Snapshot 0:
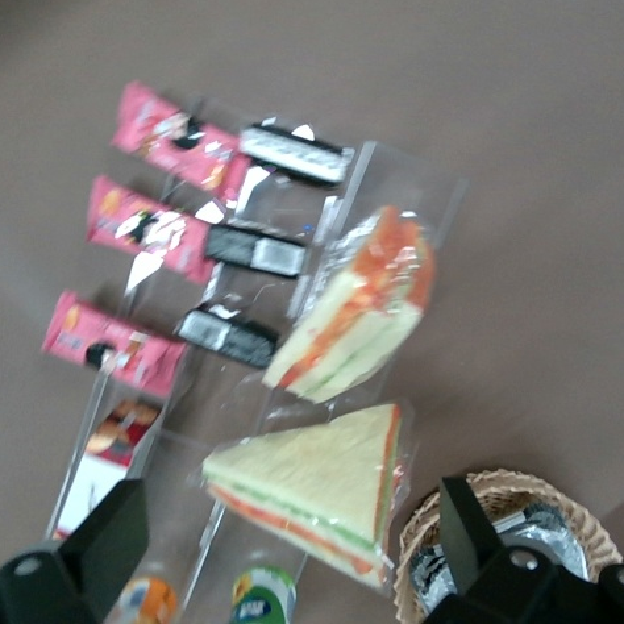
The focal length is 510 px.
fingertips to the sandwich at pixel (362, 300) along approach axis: 12 cm
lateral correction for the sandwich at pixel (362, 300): 3 cm right
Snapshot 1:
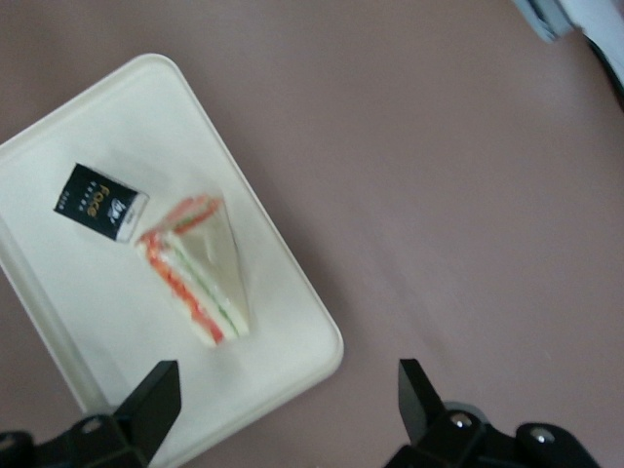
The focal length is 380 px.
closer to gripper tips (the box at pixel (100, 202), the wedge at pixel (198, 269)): the wedge
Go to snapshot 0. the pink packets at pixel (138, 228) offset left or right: 16 cm left
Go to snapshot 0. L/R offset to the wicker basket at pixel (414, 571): 9 cm right
